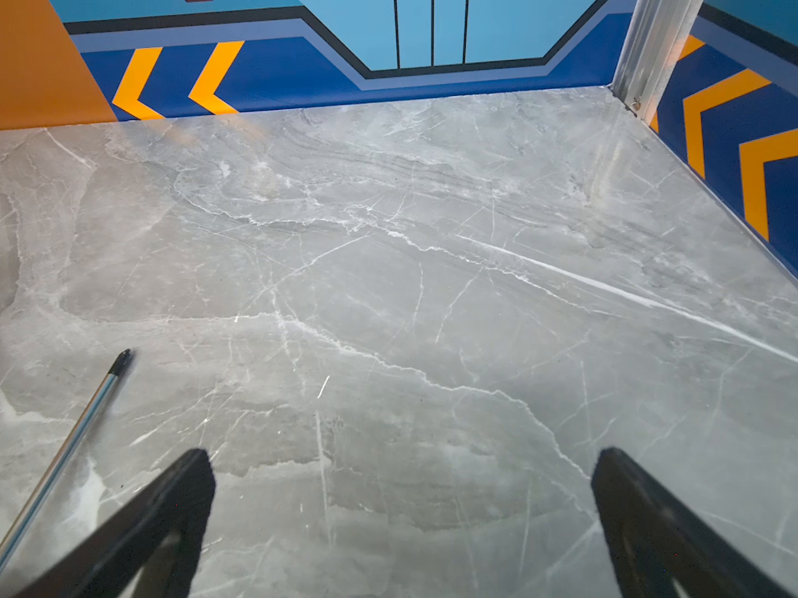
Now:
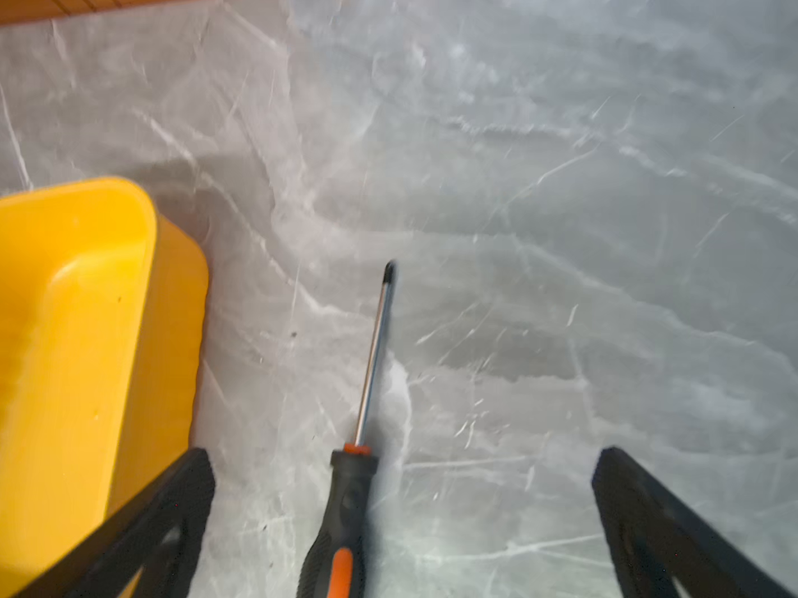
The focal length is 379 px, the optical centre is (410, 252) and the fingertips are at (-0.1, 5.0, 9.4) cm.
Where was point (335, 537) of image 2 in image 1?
out of view
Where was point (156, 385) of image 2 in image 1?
out of view
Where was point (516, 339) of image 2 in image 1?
[256, 422]
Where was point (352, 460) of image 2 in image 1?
out of view
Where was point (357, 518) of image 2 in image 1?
out of view
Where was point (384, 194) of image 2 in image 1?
[148, 283]
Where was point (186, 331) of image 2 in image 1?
out of view
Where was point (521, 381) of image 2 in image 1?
[251, 473]
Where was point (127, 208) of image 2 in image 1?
out of view
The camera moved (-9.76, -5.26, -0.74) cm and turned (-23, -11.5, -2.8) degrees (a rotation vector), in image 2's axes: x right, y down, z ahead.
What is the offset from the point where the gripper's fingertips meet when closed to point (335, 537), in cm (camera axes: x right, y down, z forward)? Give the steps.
In image 1: out of view, so can't triangulate
Estimated depth ≈ 18.0 cm
Right of the camera ≈ -3.6 cm
Down from the camera ≈ 12.7 cm
From the fingertips = (right, down, depth) − fingertips = (-3.6, 12.7, 18.0) − (-0.1, 5.0, 9.4) = (-3.5, 7.7, 8.6) cm
Between the fingers? no
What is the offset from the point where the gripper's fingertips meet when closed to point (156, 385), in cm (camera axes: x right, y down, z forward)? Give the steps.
In image 1: out of view, so can't triangulate
Estimated depth ≈ 19.9 cm
Right of the camera ≈ -13.4 cm
Down from the camera ≈ 6.5 cm
From the fingertips = (right, down, depth) − fingertips = (-13.4, 6.5, 19.9) − (-0.1, 5.0, 9.4) = (-13.3, 1.5, 10.5) cm
Between the fingers? no
